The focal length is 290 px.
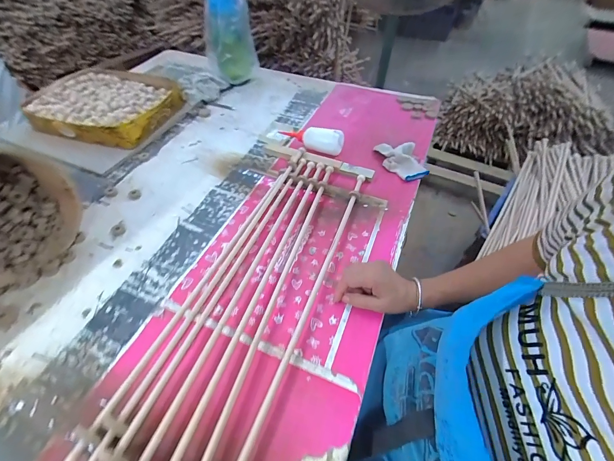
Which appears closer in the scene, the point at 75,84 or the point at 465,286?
the point at 465,286

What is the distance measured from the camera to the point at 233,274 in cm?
54.0

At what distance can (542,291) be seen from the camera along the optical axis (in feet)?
0.74

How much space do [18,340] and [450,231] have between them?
1.41 meters

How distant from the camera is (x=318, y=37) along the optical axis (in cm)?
132.7

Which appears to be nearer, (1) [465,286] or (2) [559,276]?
(2) [559,276]

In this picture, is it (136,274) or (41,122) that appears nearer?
(136,274)

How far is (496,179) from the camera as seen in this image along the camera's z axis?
4.888 ft

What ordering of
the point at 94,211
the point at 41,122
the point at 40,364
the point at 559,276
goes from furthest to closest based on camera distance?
the point at 41,122 > the point at 94,211 > the point at 40,364 > the point at 559,276

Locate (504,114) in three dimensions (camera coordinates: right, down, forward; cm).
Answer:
(98.9, -58.0, 147.4)

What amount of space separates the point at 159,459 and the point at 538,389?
412 mm

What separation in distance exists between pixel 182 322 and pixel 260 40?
141.2 centimetres

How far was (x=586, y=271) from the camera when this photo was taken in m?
0.21

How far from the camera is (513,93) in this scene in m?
1.48

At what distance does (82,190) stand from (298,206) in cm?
52.5

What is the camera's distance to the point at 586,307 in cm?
19.6

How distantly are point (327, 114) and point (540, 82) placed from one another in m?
1.15

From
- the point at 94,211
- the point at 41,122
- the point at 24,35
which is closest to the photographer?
the point at 94,211

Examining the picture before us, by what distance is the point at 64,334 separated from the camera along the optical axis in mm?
465

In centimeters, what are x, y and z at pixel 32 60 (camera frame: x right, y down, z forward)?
(-170.6, -105.3, 183.4)

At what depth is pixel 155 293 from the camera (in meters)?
0.51

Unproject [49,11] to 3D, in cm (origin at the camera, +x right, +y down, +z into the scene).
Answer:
(-160.5, -136.3, 183.8)

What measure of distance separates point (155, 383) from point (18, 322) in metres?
0.27
